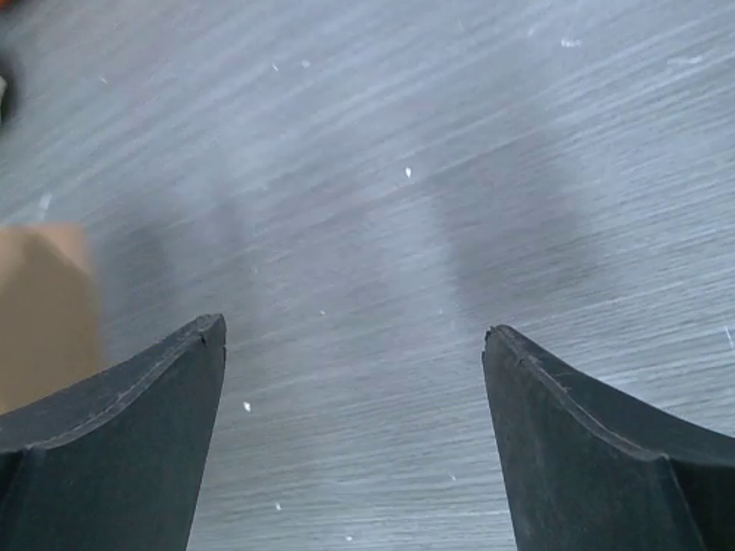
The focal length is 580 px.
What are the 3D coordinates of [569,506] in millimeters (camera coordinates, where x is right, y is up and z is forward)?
(31, -36, 90)

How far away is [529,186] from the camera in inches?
10.51

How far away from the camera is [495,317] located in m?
0.277

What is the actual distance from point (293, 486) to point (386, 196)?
0.577ft

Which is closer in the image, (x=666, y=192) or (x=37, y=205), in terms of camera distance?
(x=666, y=192)

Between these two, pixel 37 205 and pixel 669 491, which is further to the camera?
pixel 37 205

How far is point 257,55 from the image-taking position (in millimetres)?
336

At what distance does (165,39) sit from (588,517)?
0.381m

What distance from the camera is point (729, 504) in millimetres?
52

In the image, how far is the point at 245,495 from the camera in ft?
1.161

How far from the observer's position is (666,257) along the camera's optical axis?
0.794 ft

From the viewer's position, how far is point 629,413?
89 mm

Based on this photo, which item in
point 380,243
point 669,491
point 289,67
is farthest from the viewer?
point 289,67

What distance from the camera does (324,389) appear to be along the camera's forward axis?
0.324 m

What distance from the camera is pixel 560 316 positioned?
0.863 feet

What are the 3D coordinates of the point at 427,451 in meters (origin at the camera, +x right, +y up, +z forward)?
(0.031, -0.090, 0.297)

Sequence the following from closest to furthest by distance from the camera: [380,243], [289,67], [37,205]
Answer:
[380,243]
[289,67]
[37,205]

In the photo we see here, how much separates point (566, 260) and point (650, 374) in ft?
0.197

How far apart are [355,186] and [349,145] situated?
0.023 m

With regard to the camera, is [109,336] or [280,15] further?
[109,336]

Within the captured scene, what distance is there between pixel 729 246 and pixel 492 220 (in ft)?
0.322

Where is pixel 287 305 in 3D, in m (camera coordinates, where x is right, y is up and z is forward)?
(-0.046, -0.017, 0.333)

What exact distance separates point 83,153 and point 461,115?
0.931 ft
